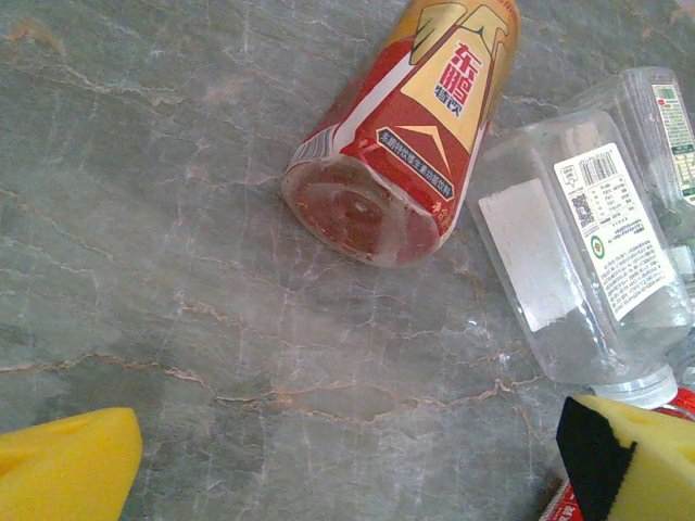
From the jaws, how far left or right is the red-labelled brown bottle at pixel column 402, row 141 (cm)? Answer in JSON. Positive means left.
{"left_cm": -1.9}
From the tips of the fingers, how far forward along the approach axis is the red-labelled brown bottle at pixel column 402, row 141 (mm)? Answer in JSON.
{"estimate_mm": 90}
